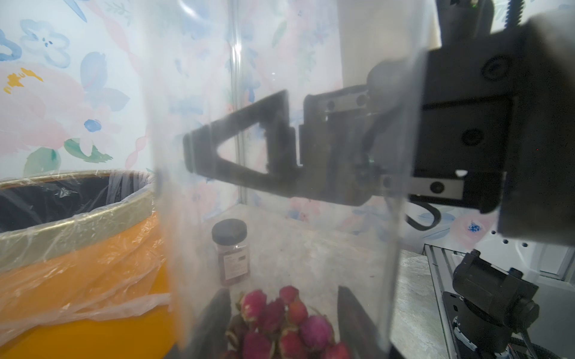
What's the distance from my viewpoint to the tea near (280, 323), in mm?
Somewhere near 64 mm.

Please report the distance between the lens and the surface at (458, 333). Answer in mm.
Depth: 350 mm.

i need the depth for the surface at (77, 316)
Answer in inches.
6.9 in.

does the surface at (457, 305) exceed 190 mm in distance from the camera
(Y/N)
Y

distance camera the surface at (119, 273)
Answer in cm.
It's 20.2 cm away.

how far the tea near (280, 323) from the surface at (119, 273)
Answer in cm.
Approximately 21.9 cm.

